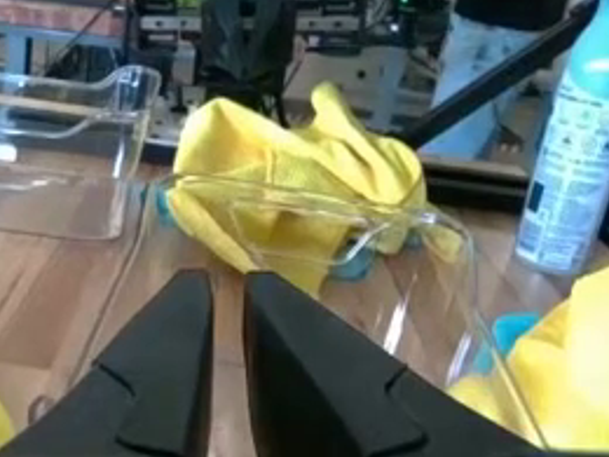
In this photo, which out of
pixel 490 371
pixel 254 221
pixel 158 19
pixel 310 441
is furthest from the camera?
pixel 158 19

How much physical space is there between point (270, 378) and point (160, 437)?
27 mm

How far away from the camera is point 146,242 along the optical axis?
575 mm

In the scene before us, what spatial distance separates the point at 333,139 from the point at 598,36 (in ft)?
0.691

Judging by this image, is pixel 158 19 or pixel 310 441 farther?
pixel 158 19

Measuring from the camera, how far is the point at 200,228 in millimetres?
538

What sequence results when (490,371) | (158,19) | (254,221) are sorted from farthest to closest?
(158,19) → (254,221) → (490,371)

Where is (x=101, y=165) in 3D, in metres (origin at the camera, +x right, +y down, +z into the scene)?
(-0.152, -0.047, 0.554)

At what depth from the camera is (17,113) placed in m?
0.534

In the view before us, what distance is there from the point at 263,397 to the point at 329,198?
18.96 inches

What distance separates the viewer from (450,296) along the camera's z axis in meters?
0.595

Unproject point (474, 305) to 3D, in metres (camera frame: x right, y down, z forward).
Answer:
(0.112, 0.052, 0.553)

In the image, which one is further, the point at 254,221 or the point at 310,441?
the point at 254,221

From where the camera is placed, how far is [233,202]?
54.8 centimetres

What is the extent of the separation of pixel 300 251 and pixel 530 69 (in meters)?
0.308

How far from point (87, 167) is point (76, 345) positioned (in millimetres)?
170

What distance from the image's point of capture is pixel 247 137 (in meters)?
0.578

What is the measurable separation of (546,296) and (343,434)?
591 millimetres

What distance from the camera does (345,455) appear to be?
0.066 m

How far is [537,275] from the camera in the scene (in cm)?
66.7

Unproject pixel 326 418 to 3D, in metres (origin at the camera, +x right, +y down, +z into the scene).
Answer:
(0.002, 0.017, 0.070)

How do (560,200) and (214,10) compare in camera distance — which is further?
(560,200)

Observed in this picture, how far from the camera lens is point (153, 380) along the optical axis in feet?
0.232
